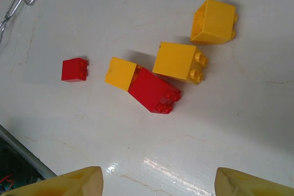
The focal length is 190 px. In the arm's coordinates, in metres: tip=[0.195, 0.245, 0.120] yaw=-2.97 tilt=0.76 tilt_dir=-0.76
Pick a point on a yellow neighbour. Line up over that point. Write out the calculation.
Yellow neighbour: pixel (121, 73)
Spot straight below the gripper: (213, 154)
Gap right in the image ≈ -0.090 m
Gap up in the image ≈ 0.085 m
Image right, in the arm's axes = (cos(yaw), sin(yaw)) = (cos(-2.97), sin(-2.97)) = (-0.985, -0.171)
Image up, in the arm's axes = (-sin(yaw), cos(yaw)) = (0.171, -0.985)
Move = gap right × image right + gap up × image up = -0.090 × (-0.985, -0.171) + 0.085 × (0.171, -0.985) = (0.103, -0.068) m
Target = tip + move = (0.195, 0.245) + (0.103, -0.068) = (0.298, 0.177) m
Distance to move = √(0.103² + (-0.068)²) = 0.123 m
Lined up already (within 0.02 m)? 0.123 ≥ 0.02, so no
